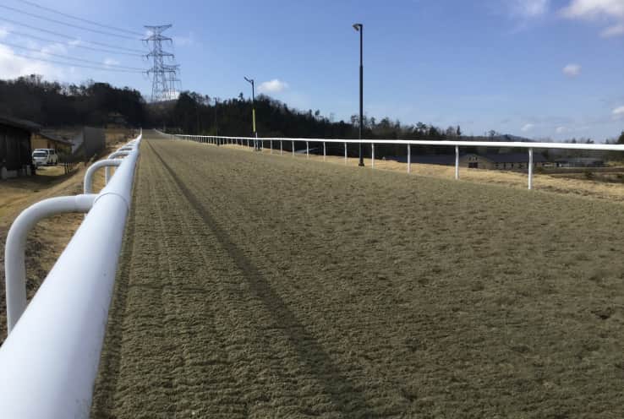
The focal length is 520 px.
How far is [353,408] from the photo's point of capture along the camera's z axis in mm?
2289

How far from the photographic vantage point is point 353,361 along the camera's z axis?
276cm

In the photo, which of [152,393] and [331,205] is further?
[331,205]

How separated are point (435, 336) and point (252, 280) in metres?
1.66

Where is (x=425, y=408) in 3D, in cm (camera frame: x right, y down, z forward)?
(51, 88, 231)

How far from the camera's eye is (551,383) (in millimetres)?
2557

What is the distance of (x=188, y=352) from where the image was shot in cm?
285

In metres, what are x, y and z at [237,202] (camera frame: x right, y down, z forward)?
(-1.26, -0.12, 8.76)

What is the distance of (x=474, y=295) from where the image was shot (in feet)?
12.8

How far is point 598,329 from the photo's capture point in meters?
3.23

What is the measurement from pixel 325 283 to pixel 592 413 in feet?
7.25

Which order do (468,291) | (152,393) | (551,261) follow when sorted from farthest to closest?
(551,261) > (468,291) > (152,393)

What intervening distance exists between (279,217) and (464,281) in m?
3.53

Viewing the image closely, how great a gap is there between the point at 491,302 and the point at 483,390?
4.39 ft

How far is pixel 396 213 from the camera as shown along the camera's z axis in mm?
7746

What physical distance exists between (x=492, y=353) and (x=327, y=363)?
3.05 feet

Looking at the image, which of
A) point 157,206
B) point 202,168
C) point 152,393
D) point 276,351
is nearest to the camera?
point 152,393

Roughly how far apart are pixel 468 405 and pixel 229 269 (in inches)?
103

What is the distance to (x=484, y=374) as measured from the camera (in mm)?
2635

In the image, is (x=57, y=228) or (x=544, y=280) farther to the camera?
(x=57, y=228)

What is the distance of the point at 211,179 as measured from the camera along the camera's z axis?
12852 mm

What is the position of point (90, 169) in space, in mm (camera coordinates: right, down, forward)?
(-2130, -387, 5016)

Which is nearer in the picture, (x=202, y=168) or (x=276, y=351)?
(x=276, y=351)
